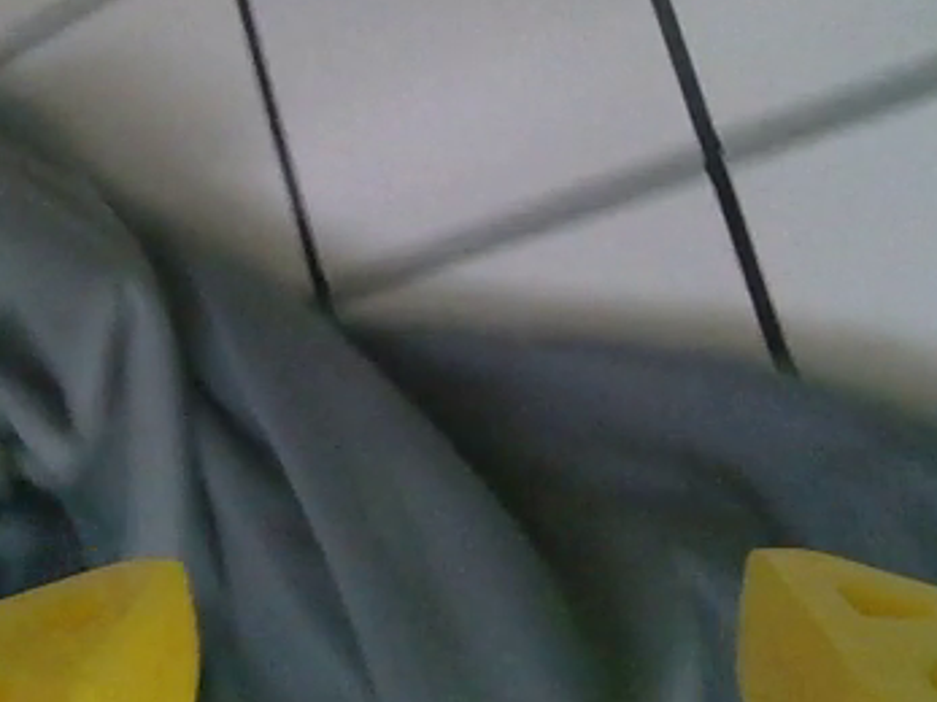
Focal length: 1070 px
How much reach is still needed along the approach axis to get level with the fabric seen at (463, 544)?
8.5 cm.
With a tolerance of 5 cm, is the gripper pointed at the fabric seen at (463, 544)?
No.
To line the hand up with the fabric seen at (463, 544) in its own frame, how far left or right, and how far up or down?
Right: 0.2 cm, then down: 7.3 cm.
